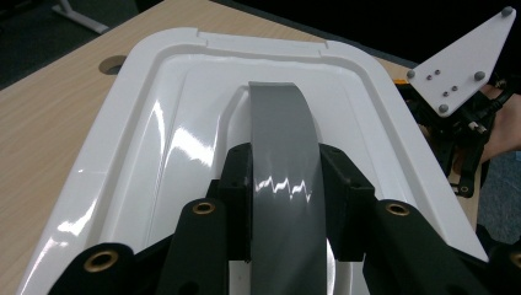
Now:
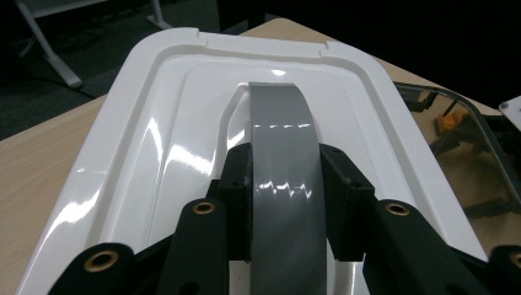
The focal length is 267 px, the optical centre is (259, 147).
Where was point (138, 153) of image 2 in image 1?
moved
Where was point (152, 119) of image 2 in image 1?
moved
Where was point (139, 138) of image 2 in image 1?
moved
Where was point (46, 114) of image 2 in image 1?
out of view
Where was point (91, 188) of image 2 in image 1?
moved
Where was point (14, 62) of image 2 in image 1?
out of view
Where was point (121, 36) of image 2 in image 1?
[22, 34]
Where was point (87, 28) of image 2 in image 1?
out of view
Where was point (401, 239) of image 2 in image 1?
on the gripper
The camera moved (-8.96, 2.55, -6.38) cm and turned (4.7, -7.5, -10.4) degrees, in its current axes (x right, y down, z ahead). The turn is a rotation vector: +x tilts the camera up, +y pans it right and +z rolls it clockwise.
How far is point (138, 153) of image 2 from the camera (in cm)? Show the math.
Match in image 1: it moved, so can't triangulate
Depth by eye ≈ 11.7 cm
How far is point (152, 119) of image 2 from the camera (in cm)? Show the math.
Match in image 1: it moved, so can't triangulate
Depth by eye ≈ 13.4 cm
